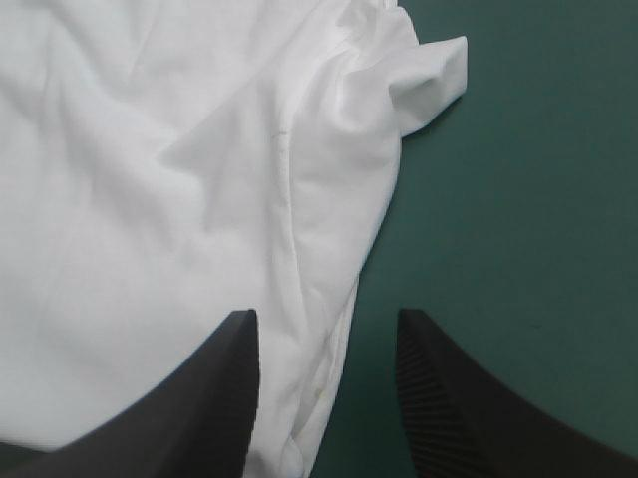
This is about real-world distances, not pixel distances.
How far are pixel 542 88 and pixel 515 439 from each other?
0.230 metres

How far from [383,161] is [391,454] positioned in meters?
0.131

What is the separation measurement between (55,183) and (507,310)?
0.240 metres

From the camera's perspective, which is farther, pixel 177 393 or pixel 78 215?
pixel 78 215

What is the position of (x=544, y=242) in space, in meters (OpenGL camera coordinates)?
(0.108, -0.013, -0.235)

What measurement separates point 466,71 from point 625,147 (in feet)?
0.282

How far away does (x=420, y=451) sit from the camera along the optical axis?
10.0 cm

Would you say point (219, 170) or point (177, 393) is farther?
point (219, 170)

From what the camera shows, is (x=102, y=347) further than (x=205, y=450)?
Yes

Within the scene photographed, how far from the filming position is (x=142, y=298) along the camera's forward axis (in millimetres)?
245

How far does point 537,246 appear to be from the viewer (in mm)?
235

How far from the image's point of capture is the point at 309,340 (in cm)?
22.5

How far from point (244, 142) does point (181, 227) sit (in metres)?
0.056

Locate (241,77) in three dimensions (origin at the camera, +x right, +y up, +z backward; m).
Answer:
(-0.043, 0.078, -0.277)

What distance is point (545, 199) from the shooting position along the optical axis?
0.790 feet

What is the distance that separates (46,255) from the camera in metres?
0.257

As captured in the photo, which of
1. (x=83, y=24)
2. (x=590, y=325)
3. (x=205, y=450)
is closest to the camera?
(x=205, y=450)

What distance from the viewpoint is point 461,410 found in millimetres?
76

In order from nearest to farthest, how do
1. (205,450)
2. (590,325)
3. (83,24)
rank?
(205,450) < (590,325) < (83,24)

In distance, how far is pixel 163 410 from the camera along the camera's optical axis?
0.077 m

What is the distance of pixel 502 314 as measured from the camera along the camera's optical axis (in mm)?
228

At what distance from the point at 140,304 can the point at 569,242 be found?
0.209 meters

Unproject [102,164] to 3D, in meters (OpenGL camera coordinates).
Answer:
(-0.117, 0.028, -0.268)
